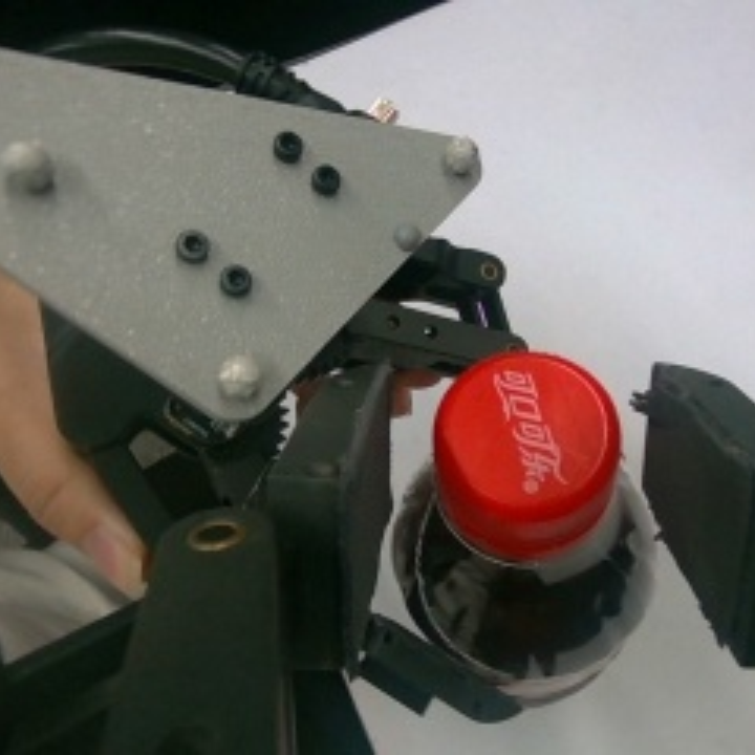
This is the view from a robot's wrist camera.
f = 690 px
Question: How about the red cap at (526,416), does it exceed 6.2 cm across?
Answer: No.

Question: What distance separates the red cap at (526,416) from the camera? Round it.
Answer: 11 cm.

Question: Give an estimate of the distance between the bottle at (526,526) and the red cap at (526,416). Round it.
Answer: 2 cm.

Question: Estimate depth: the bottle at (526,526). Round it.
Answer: 11 cm.

